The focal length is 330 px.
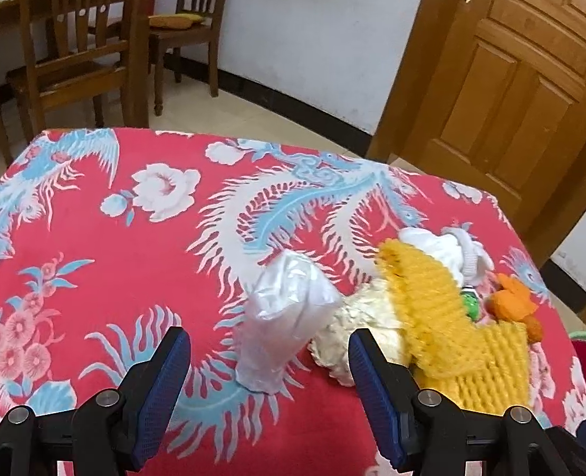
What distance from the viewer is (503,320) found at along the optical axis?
21.6 centimetres

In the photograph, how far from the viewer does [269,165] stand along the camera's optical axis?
303mm

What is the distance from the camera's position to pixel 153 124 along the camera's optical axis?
1.381 meters

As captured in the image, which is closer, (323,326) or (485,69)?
(323,326)

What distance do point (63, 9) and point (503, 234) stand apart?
106.6cm

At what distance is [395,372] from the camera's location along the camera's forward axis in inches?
3.54

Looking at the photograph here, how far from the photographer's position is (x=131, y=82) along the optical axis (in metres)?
0.901

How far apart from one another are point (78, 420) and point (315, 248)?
0.649 ft

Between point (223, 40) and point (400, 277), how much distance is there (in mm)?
1860

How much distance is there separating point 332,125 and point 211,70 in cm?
72.8

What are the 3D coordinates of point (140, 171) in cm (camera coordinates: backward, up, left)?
(-25.8, 5.9, 13.2)

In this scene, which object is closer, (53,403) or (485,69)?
(53,403)

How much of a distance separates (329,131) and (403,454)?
62.56 inches

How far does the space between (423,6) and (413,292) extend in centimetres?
130.7

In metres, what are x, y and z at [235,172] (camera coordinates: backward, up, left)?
(-0.284, 0.058, 0.051)

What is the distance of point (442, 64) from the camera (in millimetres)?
1221

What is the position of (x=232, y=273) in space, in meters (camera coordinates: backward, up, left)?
(-0.207, -0.023, 0.039)

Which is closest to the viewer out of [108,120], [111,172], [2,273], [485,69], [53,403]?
[53,403]

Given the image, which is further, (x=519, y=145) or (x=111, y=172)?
(x=519, y=145)

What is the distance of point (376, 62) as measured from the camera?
122.4 cm

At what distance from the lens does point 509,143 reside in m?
1.207

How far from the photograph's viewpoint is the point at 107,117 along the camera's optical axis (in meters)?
1.345

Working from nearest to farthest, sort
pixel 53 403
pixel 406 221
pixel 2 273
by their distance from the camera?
1. pixel 53 403
2. pixel 2 273
3. pixel 406 221
